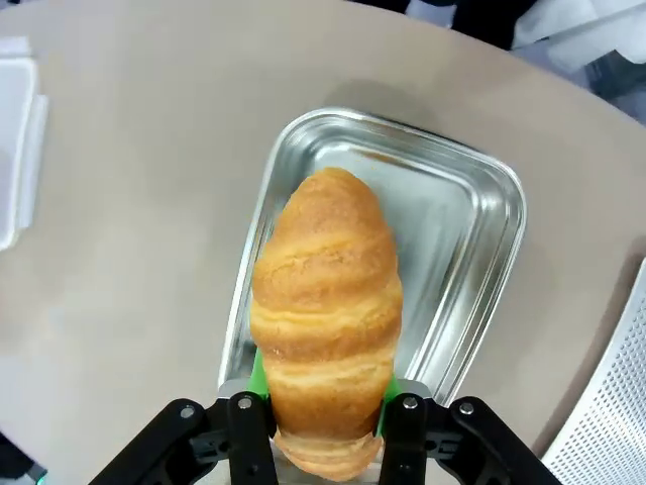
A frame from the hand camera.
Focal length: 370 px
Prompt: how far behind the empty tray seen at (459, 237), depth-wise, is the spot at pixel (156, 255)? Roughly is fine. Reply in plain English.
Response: How much farther the spot at pixel (156, 255) is than the empty tray seen at (459, 237) from the camera: 36 mm.

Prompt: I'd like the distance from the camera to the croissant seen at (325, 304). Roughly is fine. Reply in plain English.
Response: The croissant seen at (325, 304) appears at a camera distance of 98 mm.

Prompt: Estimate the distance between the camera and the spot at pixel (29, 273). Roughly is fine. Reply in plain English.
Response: The depth at the spot at pixel (29, 273) is 273 mm.

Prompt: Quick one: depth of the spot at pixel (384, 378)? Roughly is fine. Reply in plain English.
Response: The spot at pixel (384, 378) appears at a camera distance of 106 mm.

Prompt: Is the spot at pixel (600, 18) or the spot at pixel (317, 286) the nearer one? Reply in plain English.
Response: When the spot at pixel (600, 18) and the spot at pixel (317, 286) are compared by distance to the camera, the closer is the spot at pixel (317, 286).

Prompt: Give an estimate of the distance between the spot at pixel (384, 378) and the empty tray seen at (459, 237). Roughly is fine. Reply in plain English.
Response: The distance from the spot at pixel (384, 378) to the empty tray seen at (459, 237) is 130 mm.

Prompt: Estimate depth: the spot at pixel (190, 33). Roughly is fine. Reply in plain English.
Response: The spot at pixel (190, 33) has a depth from the camera of 208 mm.

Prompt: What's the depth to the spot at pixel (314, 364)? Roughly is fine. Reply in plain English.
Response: From the viewpoint of this photo, the spot at pixel (314, 364) is 100 mm away.

